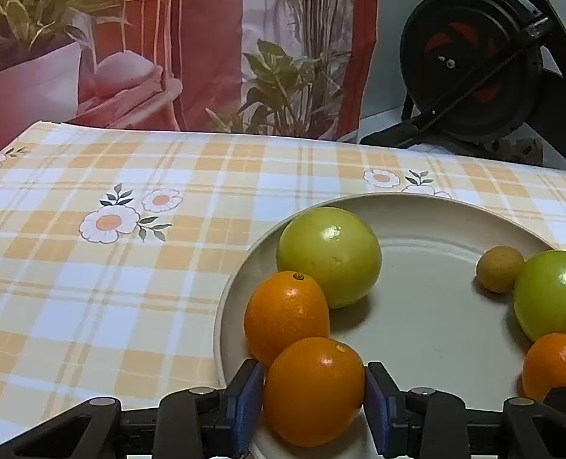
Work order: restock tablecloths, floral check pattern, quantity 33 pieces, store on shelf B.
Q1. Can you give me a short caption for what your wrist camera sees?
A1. Bowl of fruit on a floral tablecloth

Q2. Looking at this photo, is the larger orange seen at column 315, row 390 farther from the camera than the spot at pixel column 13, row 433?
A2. No

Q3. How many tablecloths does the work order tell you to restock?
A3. The work order says to restock 33 pieces.

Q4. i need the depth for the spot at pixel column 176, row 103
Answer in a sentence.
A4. The camera sees the spot at pixel column 176, row 103 at a depth of 23.4 in.

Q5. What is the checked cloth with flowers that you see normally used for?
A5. Covering a table

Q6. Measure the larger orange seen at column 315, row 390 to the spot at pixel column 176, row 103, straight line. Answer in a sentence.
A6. The estimated distance from the spot at pixel column 176, row 103 to the larger orange seen at column 315, row 390 is 21.0 in.

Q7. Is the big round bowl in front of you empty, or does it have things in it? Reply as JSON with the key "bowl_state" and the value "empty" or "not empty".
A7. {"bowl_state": "not empty"}

